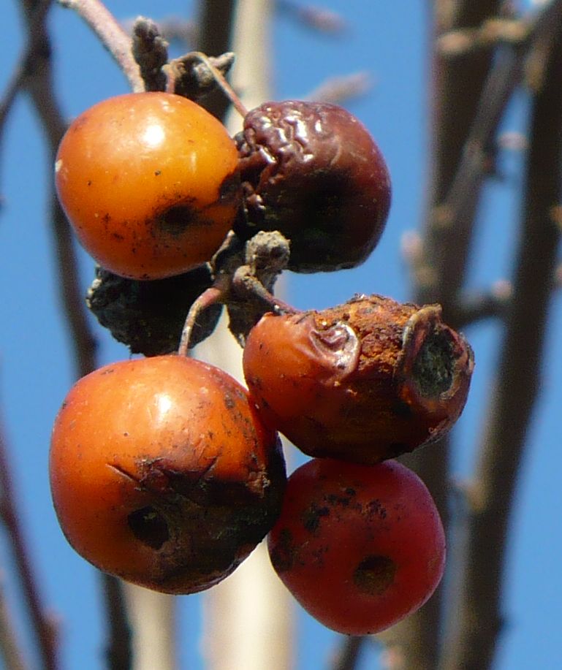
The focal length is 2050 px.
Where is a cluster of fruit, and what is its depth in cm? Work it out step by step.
Position in the image: (305, 370)
Edge pixels: (185, 99), (327, 625)
Span in the image = sqrt((327 - 185)^2 + (625 - 99)^2) = 545 px
True span: about 3.4 cm
Depth = focal length * true span / span in the image = 2050 * 3.4 / 545 = 12.8 cm
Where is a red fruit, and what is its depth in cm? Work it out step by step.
Position in the image: (164, 472)
Edge pixels: (82, 378), (240, 562)
Span in the image = sqrt((240 - 82)^2 + (562 - 378)^2) = 243 px
True span: about 1.5 cm
Depth = focal length * true span / span in the image = 2050 * 1.5 / 243 = 12.7 cm
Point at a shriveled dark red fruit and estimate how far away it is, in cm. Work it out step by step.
Position in the image: (359, 376)
Edge pixels: (245, 376), (469, 378)
Span in the image = sqrt((469 - 245)^2 + (378 - 376)^2) = 224 px
True span: about 1.4 cm
Depth = focal length * true span / span in the image = 2050 * 1.4 / 224 = 12.8 cm
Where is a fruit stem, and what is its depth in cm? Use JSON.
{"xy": [196, 311], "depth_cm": 13.1}
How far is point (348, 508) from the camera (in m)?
0.129
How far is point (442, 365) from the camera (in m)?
0.127
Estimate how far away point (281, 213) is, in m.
0.139
